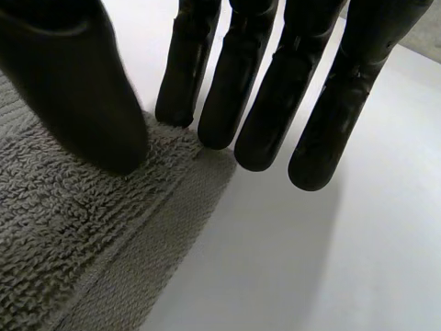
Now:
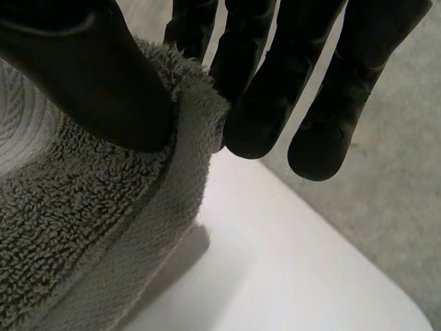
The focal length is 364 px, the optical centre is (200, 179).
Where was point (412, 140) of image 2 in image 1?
out of view
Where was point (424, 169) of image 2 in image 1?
out of view
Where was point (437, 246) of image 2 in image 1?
out of view
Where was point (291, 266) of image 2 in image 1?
[392, 80]
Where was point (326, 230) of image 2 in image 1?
[412, 54]
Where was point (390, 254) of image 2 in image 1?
out of view
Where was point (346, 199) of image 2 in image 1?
[428, 13]
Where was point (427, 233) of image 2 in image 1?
out of view
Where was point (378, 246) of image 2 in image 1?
out of view
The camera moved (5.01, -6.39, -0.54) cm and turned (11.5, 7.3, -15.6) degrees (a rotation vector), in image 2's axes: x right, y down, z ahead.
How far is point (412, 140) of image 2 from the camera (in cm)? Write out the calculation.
Same point in image 1: out of view, so can't triangulate
Estimated depth ≈ 47.1 cm
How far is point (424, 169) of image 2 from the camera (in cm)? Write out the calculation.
Same point in image 1: out of view, so can't triangulate
Estimated depth ≈ 47.3 cm
